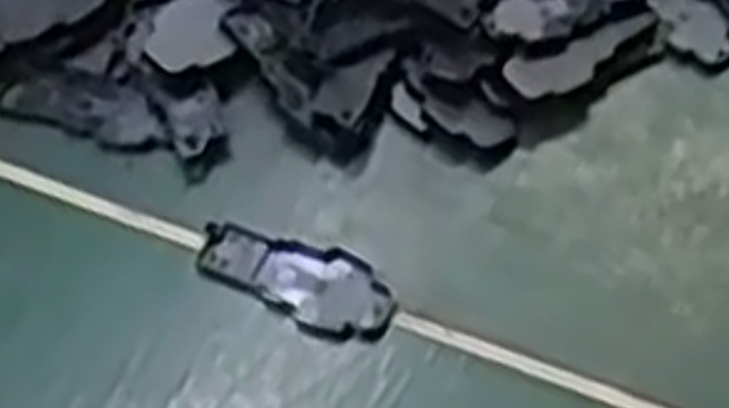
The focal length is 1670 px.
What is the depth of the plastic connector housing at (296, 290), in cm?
31.8
